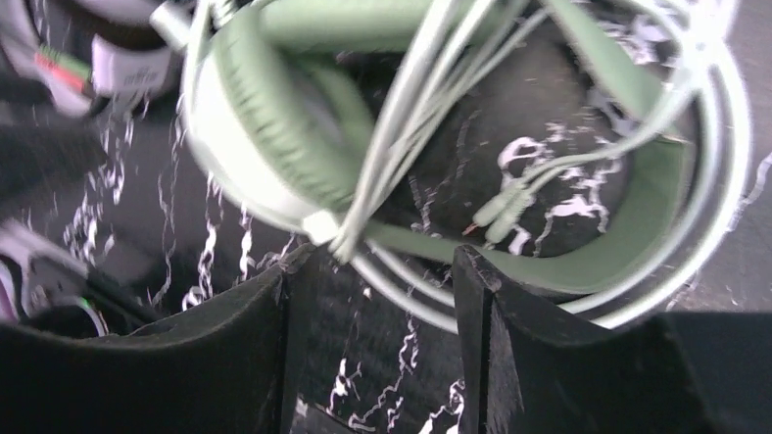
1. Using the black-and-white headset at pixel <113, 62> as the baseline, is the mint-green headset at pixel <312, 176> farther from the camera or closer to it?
closer
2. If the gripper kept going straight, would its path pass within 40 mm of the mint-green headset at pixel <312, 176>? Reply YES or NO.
YES
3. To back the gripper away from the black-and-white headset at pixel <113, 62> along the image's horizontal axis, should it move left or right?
right
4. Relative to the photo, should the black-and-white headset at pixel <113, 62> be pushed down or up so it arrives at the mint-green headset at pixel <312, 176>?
down
